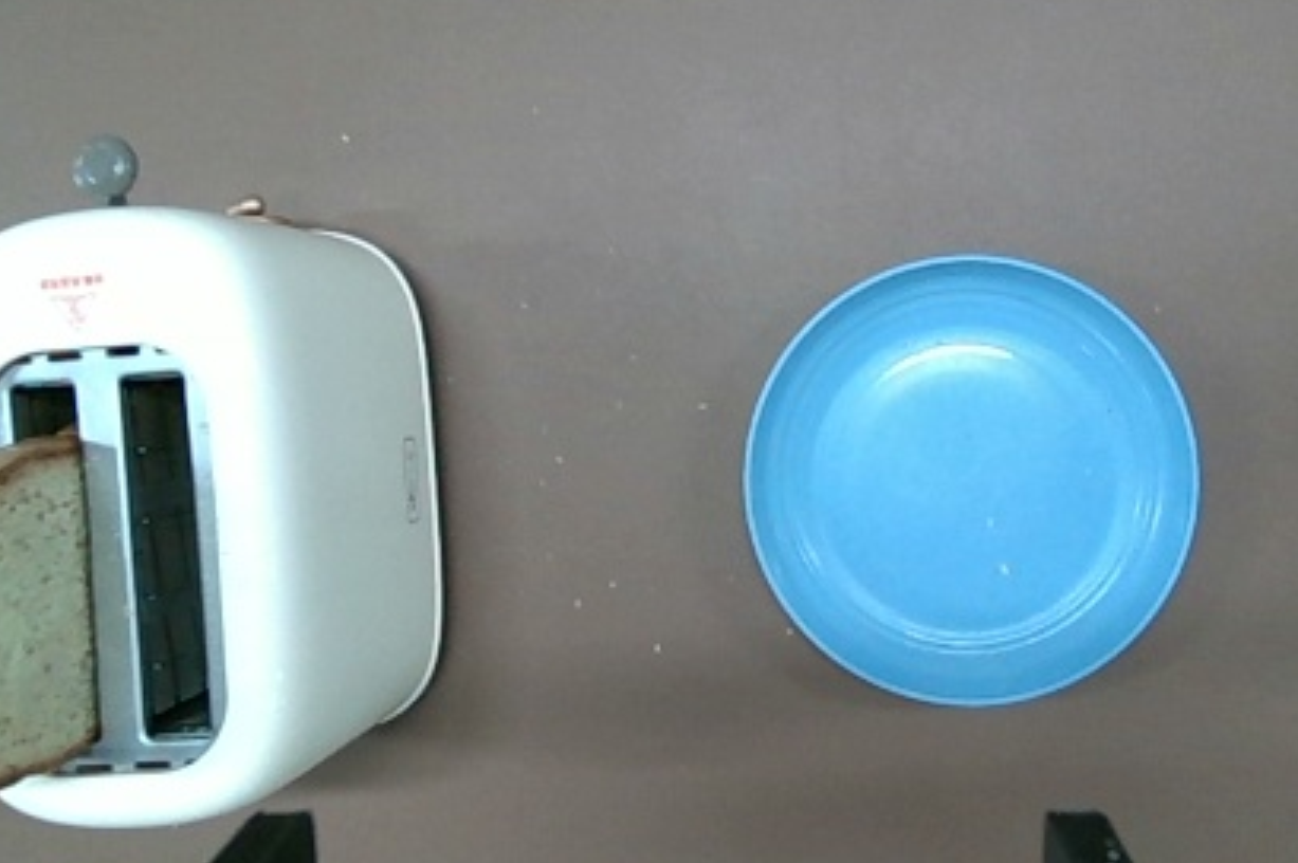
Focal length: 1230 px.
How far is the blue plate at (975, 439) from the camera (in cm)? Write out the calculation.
Real size ≈ 19.8 cm
Opposite edges: (747, 480), (1198, 480)
Size in pixels = 1198 - 747 = 451 px
Distance from the camera = focal length * real size / size in pixels = 1230 * 19.8 / 451 = 54.0 cm
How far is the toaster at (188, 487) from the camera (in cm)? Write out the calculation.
Real size ≈ 21.4 cm
Opposite edges: (167, 209), (213, 813)
Size in pixels = sqrt((213 - 167)^2 + (813 - 209)^2) = 606 px
Distance from the camera = focal length * real size / size in pixels = 1230 * 21.4 / 606 = 43.4 cm
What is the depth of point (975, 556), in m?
0.56
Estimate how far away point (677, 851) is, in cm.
57.8
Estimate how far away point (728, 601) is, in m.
0.57
